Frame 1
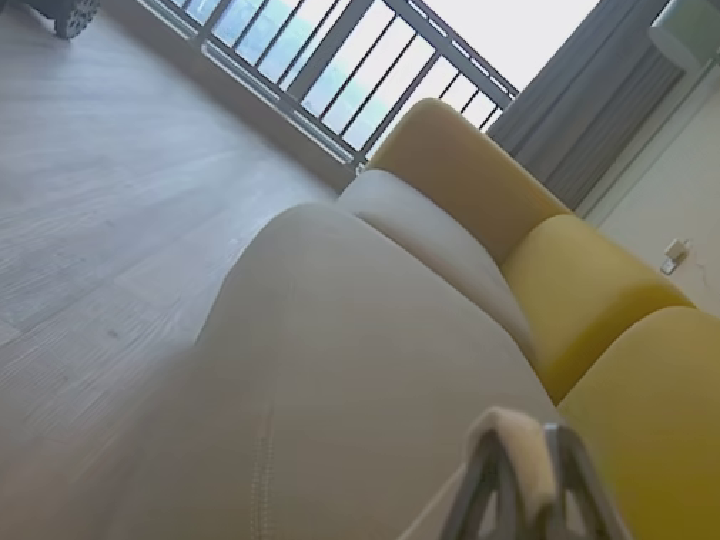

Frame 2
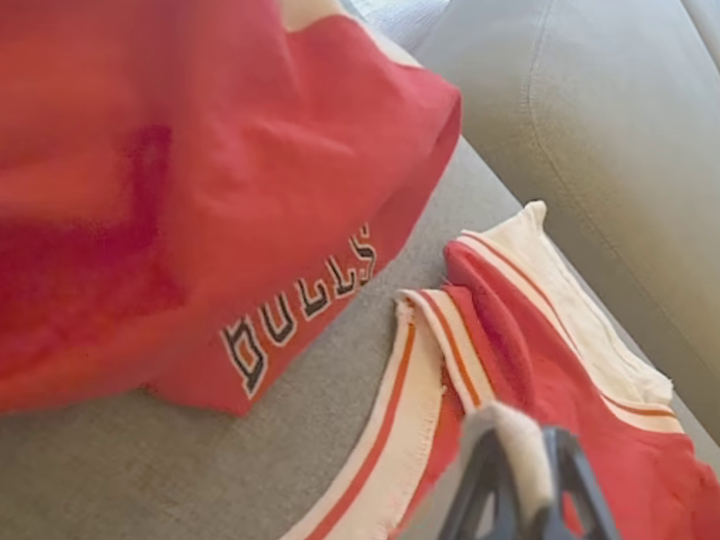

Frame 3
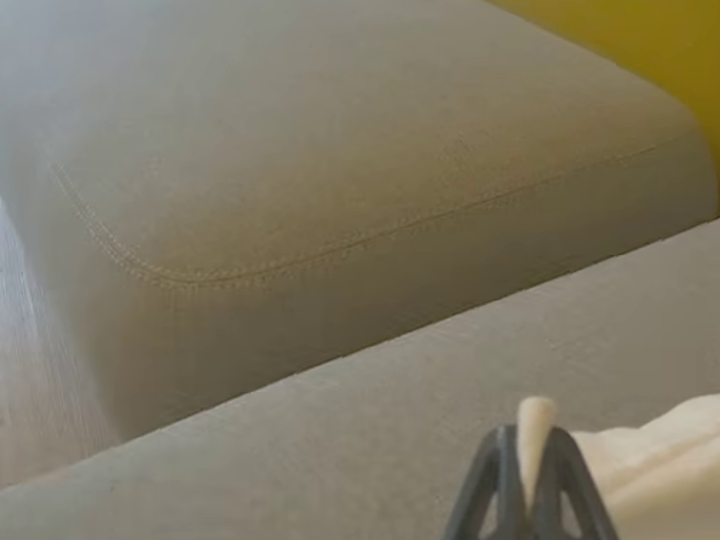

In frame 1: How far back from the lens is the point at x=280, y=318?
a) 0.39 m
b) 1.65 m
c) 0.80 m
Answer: c
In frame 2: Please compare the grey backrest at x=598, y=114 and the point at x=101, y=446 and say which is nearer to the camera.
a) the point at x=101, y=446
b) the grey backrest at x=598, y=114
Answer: a
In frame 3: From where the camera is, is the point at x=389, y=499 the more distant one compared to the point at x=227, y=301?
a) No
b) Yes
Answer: a
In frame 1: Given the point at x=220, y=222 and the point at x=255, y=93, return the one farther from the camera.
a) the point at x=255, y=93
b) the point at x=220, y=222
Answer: a
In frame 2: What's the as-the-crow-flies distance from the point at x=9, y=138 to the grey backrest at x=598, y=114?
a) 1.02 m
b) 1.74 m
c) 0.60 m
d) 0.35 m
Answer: c
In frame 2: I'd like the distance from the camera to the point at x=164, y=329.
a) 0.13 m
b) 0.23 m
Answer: a
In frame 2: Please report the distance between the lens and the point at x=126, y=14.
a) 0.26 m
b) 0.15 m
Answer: b
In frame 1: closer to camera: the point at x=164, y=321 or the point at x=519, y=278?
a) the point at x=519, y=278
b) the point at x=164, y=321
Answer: b
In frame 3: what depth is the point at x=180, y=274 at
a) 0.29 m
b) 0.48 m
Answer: b
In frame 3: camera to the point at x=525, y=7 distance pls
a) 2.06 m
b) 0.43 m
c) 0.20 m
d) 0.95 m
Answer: d
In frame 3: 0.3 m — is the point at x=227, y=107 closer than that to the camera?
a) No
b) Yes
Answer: a
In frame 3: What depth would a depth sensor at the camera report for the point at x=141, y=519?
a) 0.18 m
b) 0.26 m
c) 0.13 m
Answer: b
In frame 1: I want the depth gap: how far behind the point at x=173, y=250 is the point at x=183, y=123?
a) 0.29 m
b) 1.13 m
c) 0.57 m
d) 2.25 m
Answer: b
